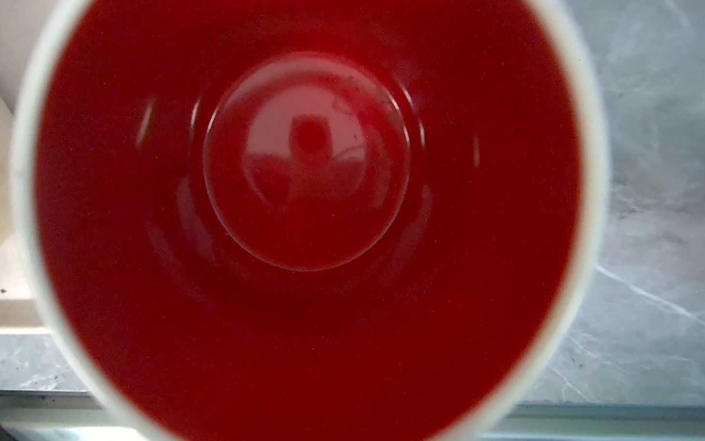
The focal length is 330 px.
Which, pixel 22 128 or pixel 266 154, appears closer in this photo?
pixel 22 128

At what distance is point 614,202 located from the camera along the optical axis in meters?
0.160

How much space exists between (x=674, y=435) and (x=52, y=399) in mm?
313

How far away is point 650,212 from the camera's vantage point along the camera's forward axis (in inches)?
6.47

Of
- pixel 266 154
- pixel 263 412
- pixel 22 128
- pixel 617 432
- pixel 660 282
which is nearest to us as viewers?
pixel 22 128

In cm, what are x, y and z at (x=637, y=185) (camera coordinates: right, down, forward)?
(11.7, -1.6, 16.0)

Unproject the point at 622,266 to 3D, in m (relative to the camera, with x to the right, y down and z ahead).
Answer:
(0.117, 0.017, 0.170)

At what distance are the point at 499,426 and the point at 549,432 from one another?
0.024 metres

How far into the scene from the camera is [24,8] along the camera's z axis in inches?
3.70

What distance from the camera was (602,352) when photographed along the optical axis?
0.183m

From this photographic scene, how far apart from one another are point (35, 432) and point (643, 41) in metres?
0.316

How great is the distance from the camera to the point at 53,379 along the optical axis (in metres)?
0.141

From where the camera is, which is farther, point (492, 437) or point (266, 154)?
point (492, 437)

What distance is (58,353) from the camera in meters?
0.138

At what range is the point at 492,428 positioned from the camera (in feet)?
0.620

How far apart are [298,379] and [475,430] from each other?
0.036 m

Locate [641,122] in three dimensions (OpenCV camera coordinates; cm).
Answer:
(11.5, -3.9, 15.1)

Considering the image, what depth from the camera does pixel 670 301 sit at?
7.06 inches

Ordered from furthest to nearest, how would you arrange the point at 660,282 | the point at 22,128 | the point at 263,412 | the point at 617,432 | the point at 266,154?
the point at 617,432 > the point at 660,282 > the point at 266,154 > the point at 263,412 > the point at 22,128

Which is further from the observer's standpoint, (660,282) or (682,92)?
(660,282)

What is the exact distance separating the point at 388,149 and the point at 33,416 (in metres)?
0.209

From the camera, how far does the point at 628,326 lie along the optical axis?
0.180 metres

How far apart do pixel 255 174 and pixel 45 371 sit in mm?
138
